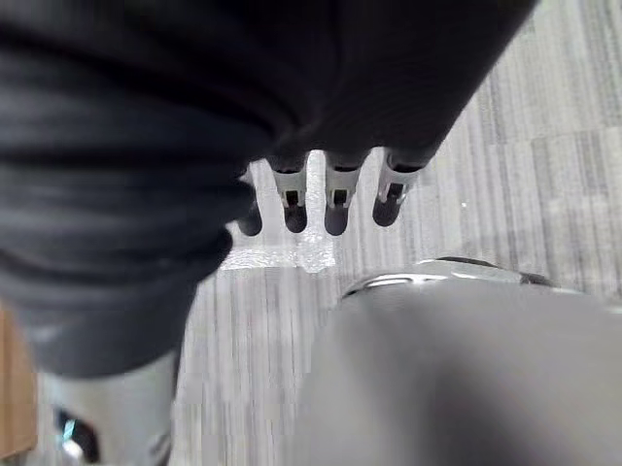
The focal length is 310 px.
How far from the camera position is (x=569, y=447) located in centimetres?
13.6

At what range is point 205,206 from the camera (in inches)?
2.69

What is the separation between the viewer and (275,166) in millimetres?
114

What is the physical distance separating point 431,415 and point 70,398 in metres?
0.128

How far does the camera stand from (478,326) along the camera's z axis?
0.156m

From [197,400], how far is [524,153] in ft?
2.661

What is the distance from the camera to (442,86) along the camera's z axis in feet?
0.254

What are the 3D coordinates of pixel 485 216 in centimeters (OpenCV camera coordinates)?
(34.4, -5.7, 55.6)

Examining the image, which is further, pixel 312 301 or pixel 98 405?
pixel 312 301

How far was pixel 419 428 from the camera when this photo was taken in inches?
6.25

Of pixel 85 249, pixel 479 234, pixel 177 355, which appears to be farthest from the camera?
pixel 479 234

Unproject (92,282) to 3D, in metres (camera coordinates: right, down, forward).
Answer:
(-0.046, 0.008, 0.069)

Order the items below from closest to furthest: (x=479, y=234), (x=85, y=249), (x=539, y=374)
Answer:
(x=85, y=249) → (x=539, y=374) → (x=479, y=234)

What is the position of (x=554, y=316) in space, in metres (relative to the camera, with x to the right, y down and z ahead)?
(0.147, 0.040, 0.173)

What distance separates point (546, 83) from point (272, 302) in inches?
24.89

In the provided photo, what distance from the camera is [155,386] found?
0.289 feet

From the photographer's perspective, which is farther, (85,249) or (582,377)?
(582,377)

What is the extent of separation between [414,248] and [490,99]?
0.973 ft

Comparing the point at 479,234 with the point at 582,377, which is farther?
the point at 479,234

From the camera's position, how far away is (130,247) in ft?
0.194

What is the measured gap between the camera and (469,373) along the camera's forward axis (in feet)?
0.426

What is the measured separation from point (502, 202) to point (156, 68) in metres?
0.633

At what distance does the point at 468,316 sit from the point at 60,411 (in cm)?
17.8
